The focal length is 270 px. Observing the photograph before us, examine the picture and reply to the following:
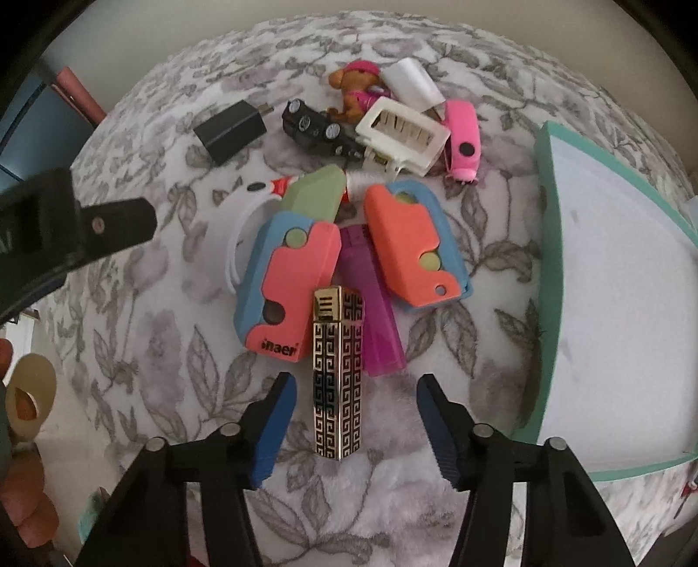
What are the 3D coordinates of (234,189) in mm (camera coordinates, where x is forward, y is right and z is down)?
(169, -87, -86)

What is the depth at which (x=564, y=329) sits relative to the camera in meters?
0.121

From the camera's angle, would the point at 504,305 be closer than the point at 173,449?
No

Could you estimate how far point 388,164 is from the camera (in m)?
0.139

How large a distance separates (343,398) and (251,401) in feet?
0.196

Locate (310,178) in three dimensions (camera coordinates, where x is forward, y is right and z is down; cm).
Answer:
(12.7, -2.2, -6.7)

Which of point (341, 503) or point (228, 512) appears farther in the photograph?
point (341, 503)

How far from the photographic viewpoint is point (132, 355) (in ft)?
0.499

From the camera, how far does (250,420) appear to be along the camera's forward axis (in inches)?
3.12

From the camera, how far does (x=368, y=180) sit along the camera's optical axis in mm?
140

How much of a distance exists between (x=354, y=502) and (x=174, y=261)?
0.646ft

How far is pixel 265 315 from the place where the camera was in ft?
0.404

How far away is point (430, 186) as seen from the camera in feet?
0.496

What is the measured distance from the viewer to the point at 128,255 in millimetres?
173

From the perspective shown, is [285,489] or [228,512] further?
[285,489]

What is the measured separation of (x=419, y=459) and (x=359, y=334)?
7.3cm

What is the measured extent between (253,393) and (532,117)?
308 millimetres
